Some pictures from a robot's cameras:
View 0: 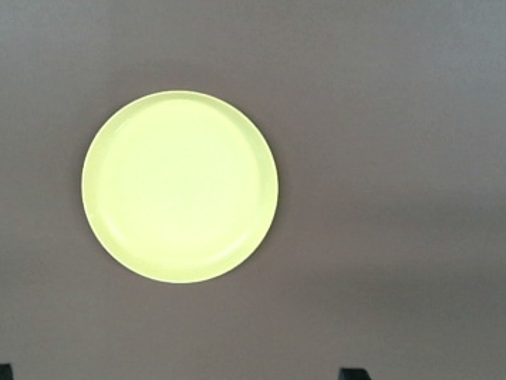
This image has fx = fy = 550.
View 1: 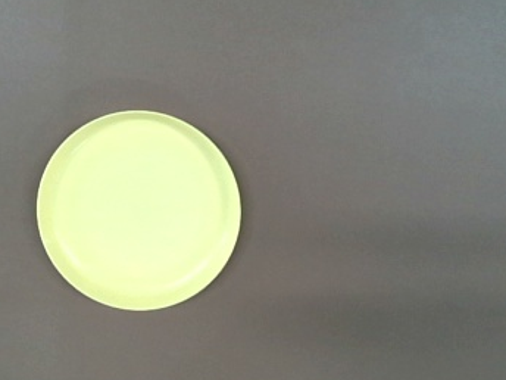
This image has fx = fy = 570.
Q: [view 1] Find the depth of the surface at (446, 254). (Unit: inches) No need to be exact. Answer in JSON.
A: {"value_in": 22}
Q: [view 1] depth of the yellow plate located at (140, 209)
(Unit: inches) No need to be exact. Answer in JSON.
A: {"value_in": 20}
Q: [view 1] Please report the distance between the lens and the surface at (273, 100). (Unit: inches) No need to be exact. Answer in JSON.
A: {"value_in": 20}
